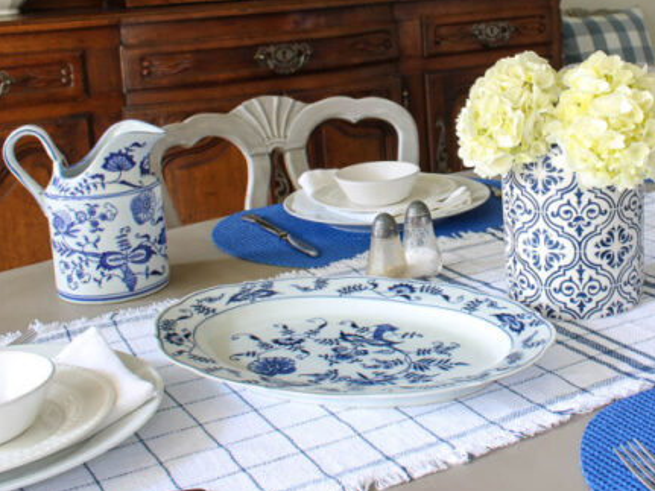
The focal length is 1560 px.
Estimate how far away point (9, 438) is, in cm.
133.7
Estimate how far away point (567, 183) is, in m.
1.619
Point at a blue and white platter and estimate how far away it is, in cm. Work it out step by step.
Position in the image: (353, 338)
Opposite edges: (155, 329), (550, 344)
Size in the image = √((550 - 155)² + (344 - 329)²) = 395 px
Actual size ≈ 39.5 cm
Distance = focal length × actual size / size in the image = 1560 × 39.5 / 395 = 156.0 cm
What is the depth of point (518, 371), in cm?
147.1
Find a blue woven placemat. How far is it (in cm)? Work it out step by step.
Position in the image: (325, 236)
Opposite edges: (216, 245), (499, 221)
Size in the image = √((499 - 216)² + (245 - 221)²) = 284 px
Actual size ≈ 35.3 cm
Distance = focal length × actual size / size in the image = 1560 × 35.3 / 284 = 193.9 cm
